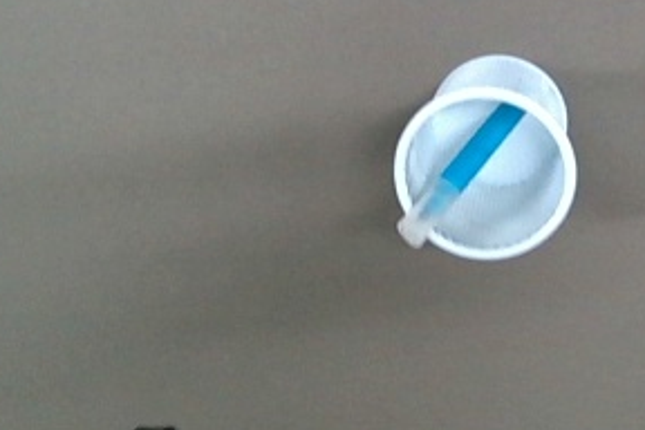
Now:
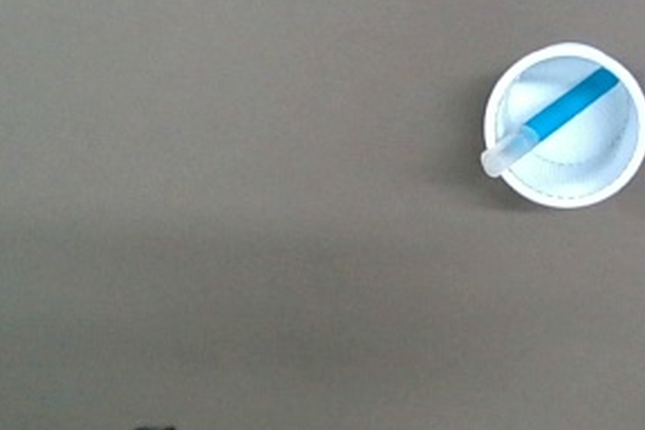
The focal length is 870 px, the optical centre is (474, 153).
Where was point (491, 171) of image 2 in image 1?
[414, 239]
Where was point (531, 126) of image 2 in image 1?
[447, 178]
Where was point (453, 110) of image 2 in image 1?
[375, 152]
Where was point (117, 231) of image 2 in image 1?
[69, 339]
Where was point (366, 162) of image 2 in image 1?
[300, 222]
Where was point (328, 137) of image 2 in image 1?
[254, 205]
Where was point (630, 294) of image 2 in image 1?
[607, 300]
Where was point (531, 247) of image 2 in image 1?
[493, 273]
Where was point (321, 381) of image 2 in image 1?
out of view
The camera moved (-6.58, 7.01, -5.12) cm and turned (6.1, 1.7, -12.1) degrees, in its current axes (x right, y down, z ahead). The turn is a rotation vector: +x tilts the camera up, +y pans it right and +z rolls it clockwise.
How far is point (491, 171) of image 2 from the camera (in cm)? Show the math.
Same point in image 1: (414, 239)
Lens distortion: small
Corrected for the turn = (414, 239) rotated by (-6.1, -1.7, 12.1) degrees = (360, 316)
Parallax in y = 316 − 171 = 145 px
Pixels from centre = 316 − 153 = 163 px
Depth = (focal length × move down − pixels from centre × move ahead) / parallax = (870 × 7.01 − 163 × (-5.12)) / 145 = (6098.7 − (-834.56)) / 145 = 6933.26 / 145 = 47.8 cm
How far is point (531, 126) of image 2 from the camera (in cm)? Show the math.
Same point in image 1: (447, 178)
Lens distortion: small
Corrected for the turn = (447, 178) rotated by (-6.1, -1.7, 12.1) degrees = (406, 262)
Parallax in y = 262 − 126 = 136 px
Pixels from centre = 262 − 153 = 109 px
Depth = (focal length × move down − pixels from centre × move ahead) / parallax = (870 × 7.01 − 109 × (-5.12)) / 136 = (6098.7 − (-558.08)) / 136 = 6656.78 / 136 = 48.9 cm
